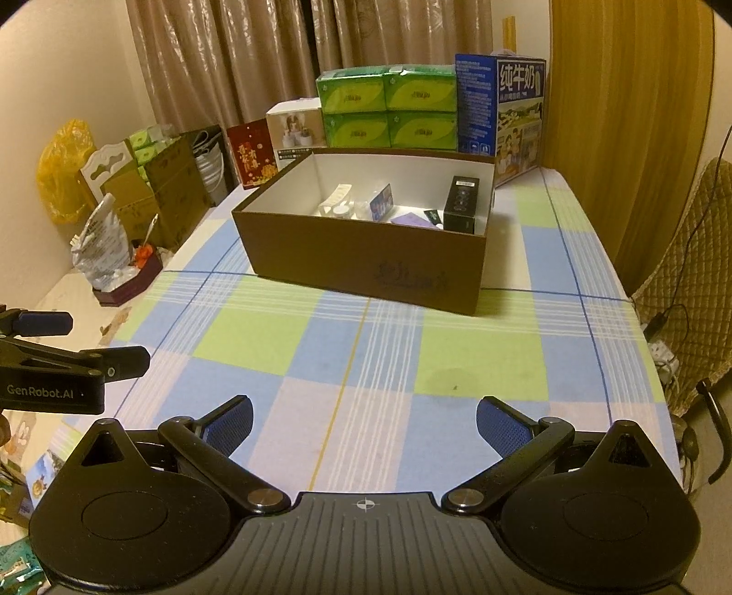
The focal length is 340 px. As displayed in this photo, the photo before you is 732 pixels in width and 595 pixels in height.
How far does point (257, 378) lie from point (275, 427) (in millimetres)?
72

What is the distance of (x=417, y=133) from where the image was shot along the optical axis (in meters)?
0.600

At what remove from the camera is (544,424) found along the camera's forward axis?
0.085m

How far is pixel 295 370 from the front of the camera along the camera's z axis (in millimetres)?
389

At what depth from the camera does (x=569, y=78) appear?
0.523 meters

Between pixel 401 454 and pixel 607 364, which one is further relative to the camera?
pixel 607 364

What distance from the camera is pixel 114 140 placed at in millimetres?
1369

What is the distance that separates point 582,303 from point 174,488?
492mm

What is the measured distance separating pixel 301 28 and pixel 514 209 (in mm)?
1340

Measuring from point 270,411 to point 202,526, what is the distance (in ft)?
1.057

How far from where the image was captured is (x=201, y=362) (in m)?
0.410

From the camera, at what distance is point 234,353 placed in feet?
1.367

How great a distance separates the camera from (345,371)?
0.380 metres

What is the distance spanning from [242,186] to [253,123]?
0.170 metres

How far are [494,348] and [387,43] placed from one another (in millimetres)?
1460

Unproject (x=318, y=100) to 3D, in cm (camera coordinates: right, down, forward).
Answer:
(-10.0, -46.9, 63.2)

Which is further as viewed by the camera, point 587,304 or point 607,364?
point 587,304

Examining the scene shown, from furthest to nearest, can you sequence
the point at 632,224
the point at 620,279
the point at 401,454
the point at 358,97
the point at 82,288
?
the point at 82,288, the point at 620,279, the point at 632,224, the point at 358,97, the point at 401,454

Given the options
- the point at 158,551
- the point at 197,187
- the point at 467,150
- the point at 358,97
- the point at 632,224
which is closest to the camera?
the point at 158,551

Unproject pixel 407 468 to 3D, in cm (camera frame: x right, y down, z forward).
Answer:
(3.9, 14.0, 29.2)

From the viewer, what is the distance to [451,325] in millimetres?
412

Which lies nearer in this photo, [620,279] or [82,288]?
[620,279]

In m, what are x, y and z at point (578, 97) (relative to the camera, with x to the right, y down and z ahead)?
(0.489, -0.504, 0.548)
